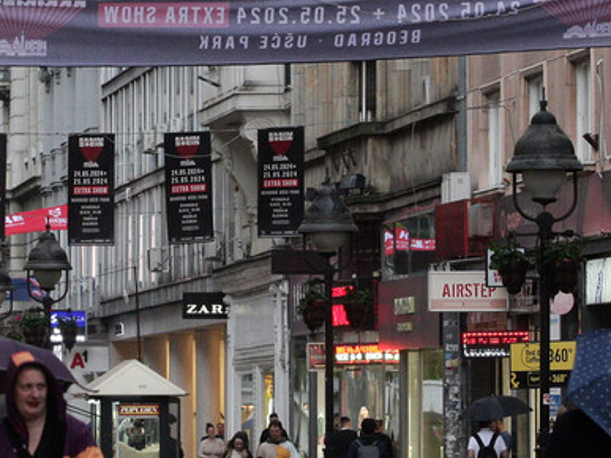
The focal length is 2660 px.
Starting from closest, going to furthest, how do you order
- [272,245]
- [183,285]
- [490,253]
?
[490,253], [272,245], [183,285]

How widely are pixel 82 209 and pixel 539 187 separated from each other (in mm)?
27663

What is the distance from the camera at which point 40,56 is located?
762 inches

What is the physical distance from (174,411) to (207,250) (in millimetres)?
26808

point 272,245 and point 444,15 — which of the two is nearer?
point 444,15

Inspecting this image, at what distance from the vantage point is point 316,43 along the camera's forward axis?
19490 mm

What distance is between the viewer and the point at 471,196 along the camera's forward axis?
42.6 metres

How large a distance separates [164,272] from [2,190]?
23.7 meters

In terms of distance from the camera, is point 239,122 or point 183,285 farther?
point 183,285

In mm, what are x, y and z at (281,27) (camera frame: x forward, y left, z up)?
(19325, 172, 1462)

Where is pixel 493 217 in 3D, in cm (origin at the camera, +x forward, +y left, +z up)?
(4107, -289, 18)

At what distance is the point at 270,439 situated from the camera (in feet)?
138

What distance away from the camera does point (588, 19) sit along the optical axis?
19667mm

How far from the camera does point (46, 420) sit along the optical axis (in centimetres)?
1142

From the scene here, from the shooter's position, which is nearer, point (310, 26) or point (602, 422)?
point (602, 422)

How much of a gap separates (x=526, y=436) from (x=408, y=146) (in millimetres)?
8487

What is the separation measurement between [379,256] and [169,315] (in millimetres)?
22491

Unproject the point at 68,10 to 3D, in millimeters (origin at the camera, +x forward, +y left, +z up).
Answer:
(19233, 1716, 1584)

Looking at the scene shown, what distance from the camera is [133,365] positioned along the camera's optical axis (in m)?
39.1

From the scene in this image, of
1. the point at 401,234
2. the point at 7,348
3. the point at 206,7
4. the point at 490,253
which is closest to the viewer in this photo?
the point at 7,348

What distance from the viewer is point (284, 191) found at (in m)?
46.6

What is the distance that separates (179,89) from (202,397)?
26.6ft

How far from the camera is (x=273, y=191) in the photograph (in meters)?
46.5
